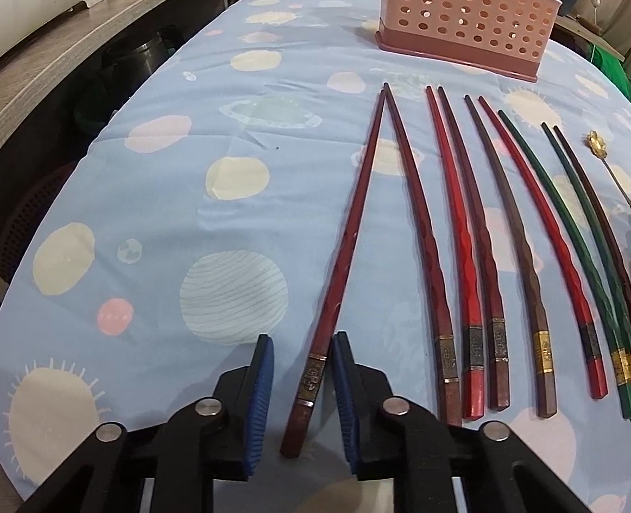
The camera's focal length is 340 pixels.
### Tell me the distance from the viewpoint to the point at (106, 392).
about 11.2 cm

### Which is farther away in this picture, the point at (587, 258) or the point at (294, 453)?
the point at (587, 258)

### Give the depth of the point at (518, 400) relative to the camera.
about 11.4 cm

### For the log: distance between the point at (587, 258) and the point at (562, 244)?
about 2.2 cm

### Which one is more in the foreground, the point at (562, 244) or the point at (174, 396)?
the point at (174, 396)

### Depth reading at the point at (21, 285)?
about 13.5 cm

